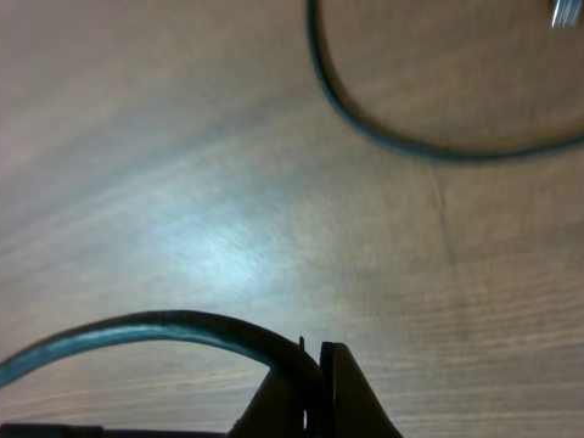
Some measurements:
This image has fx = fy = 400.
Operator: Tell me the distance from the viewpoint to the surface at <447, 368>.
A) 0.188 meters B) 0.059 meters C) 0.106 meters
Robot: A
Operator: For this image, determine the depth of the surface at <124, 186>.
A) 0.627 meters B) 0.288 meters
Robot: B
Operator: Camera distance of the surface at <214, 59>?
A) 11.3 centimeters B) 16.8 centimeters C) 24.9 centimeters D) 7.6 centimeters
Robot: C
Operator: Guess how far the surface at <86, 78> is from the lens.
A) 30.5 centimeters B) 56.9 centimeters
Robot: A
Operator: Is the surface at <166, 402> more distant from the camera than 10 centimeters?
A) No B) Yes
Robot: B
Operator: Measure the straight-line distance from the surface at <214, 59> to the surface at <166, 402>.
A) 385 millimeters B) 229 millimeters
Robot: B
